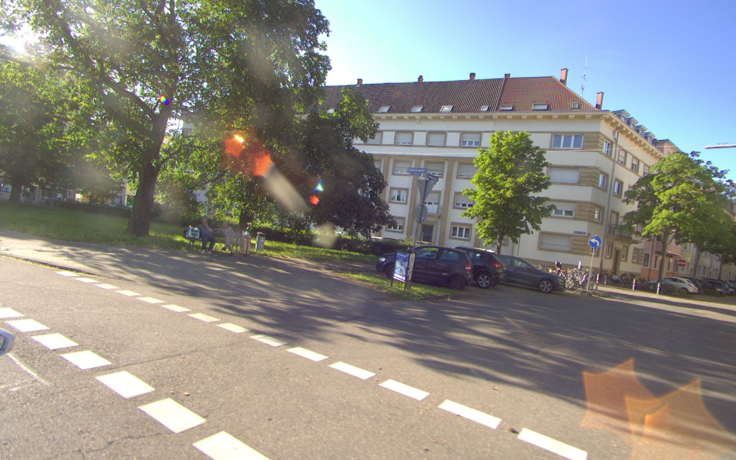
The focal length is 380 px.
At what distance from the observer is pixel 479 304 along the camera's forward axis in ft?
37.0

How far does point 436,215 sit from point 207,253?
2983cm

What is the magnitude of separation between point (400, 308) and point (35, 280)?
709 centimetres

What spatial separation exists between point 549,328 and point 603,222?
34.2m

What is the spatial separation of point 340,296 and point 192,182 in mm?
17540

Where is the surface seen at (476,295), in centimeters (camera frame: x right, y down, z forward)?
(370, 184, 1309)

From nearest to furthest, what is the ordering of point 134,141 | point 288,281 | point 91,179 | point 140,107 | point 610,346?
1. point 610,346
2. point 288,281
3. point 140,107
4. point 134,141
5. point 91,179

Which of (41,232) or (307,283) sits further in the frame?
(41,232)

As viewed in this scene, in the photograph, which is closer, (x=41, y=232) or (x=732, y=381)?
(x=732, y=381)

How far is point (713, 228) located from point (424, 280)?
33259 millimetres

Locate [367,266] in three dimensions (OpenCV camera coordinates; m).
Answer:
(-0.10, 1.17, 17.82)

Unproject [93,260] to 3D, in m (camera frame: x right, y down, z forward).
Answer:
(-6.89, 0.48, 9.45)

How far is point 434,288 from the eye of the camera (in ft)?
42.2

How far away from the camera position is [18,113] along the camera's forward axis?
1476 centimetres

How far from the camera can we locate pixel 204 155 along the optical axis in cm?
2168

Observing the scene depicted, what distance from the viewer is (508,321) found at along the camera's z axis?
8855 millimetres

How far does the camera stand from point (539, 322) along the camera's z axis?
9147 millimetres

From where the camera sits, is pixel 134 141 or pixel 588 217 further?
pixel 588 217

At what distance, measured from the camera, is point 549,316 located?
34.1ft

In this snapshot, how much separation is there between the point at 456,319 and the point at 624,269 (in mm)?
41840

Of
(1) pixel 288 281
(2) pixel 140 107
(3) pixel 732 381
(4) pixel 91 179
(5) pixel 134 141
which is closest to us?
(3) pixel 732 381

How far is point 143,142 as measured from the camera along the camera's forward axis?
14613 millimetres

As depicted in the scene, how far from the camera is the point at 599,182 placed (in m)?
36.0
